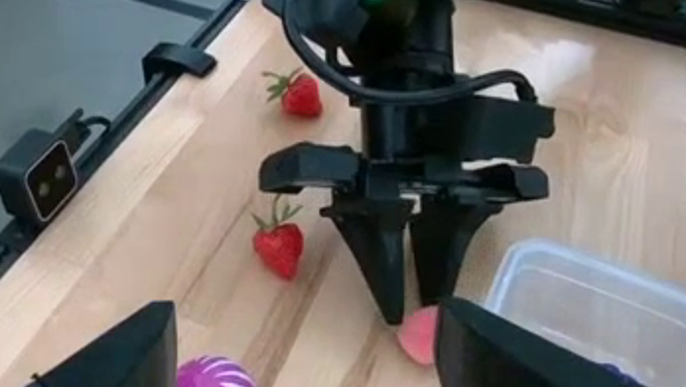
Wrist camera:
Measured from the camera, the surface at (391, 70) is 14.6 in away.
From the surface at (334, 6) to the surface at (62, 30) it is 76.6 in.
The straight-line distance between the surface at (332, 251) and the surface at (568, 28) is 14.7 in.
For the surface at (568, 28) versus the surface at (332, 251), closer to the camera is the surface at (332, 251).
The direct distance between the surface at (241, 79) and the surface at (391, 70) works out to 8.1 in.
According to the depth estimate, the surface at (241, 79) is 21.3 in from the camera.
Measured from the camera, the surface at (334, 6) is 12.6 in away.
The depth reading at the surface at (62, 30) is 78.0 in.
